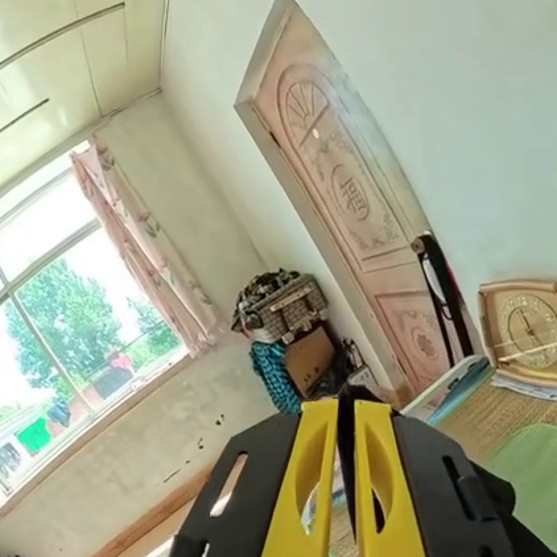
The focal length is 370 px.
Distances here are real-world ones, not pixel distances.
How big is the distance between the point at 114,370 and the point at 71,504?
1.481 m

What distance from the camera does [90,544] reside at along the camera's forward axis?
3.030 metres

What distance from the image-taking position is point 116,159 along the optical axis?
142.64 inches

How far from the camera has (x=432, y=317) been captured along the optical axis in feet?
6.337

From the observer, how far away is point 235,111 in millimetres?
2607

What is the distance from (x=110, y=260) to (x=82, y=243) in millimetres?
360

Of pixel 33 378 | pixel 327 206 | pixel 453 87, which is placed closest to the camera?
pixel 453 87

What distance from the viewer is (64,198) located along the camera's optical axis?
3.740 m

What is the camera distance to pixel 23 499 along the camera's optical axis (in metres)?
2.975

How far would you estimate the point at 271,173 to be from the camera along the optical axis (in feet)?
8.642

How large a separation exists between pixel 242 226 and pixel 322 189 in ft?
5.157

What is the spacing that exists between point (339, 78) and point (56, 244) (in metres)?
3.260

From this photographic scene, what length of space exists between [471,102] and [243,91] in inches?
68.87

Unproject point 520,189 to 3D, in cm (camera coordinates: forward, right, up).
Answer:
(103.5, 73.2, 33.5)

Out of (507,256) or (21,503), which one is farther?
(21,503)

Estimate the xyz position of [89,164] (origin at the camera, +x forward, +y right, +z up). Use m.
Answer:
(3.538, -1.860, 1.224)

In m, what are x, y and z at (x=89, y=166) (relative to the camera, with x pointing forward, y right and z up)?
(3.539, -1.859, 1.197)

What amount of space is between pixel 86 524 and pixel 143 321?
220.9cm

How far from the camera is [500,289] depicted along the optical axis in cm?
120.8

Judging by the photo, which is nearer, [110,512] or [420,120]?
[420,120]

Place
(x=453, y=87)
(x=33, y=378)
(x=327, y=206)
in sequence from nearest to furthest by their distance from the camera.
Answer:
(x=453, y=87)
(x=327, y=206)
(x=33, y=378)

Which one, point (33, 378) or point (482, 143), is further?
point (33, 378)

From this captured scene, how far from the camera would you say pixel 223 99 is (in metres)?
2.695
